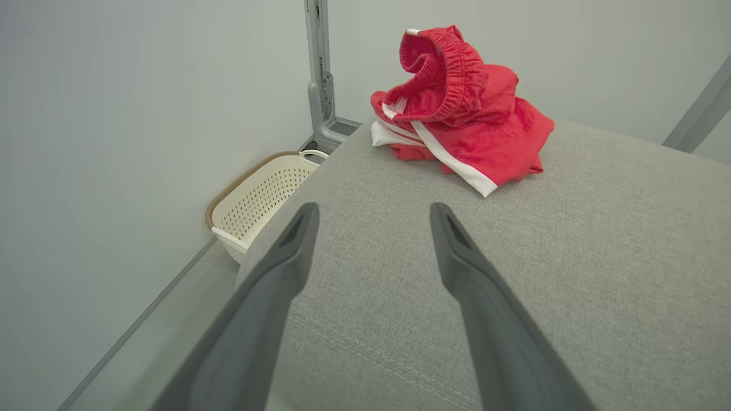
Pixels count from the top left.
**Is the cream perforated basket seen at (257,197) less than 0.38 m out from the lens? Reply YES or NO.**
NO

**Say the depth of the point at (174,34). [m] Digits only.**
0.420

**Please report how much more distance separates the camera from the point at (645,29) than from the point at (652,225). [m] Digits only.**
0.276

